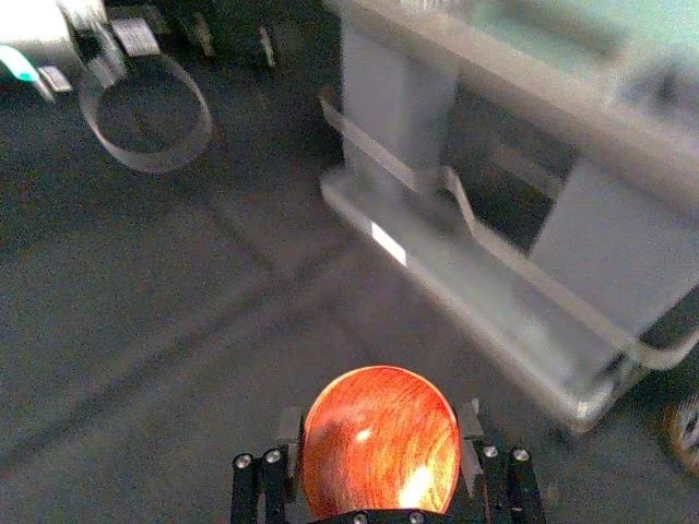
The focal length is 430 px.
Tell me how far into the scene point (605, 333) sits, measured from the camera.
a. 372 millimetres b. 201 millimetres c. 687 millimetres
b. 201 millimetres
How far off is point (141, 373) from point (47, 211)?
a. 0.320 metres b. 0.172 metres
b. 0.172 metres
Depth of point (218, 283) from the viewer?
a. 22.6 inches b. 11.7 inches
b. 11.7 inches
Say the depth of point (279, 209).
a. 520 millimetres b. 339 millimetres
b. 339 millimetres
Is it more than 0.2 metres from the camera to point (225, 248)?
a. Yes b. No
a. Yes
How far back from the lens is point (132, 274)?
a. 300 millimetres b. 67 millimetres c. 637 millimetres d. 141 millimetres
a. 300 millimetres
